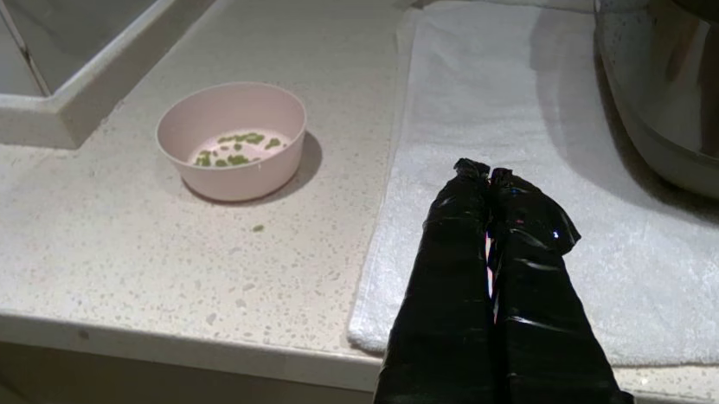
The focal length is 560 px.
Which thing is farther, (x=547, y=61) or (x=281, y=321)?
(x=547, y=61)

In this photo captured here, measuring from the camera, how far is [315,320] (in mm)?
383

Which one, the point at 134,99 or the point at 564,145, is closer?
the point at 564,145

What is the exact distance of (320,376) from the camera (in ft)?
1.233

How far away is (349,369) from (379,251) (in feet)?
0.297

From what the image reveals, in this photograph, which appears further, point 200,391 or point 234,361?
point 200,391

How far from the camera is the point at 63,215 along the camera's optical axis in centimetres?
48.1

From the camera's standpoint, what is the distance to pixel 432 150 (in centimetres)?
50.4

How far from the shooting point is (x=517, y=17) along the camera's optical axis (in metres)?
0.668

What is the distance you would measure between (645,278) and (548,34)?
0.360 m

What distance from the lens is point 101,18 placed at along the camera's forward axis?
0.595 metres

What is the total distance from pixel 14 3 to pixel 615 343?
524 millimetres

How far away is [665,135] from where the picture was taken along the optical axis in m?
0.375

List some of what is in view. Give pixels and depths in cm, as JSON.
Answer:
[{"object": "bowl", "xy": [232, 138], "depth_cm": 53.5}]

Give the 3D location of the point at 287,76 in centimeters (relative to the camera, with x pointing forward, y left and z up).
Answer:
(62.6, 7.4, 13.3)

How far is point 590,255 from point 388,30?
0.409 meters

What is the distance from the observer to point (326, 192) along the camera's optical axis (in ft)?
1.572

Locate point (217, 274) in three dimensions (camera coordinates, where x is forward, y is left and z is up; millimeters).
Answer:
(421, 101, -53)
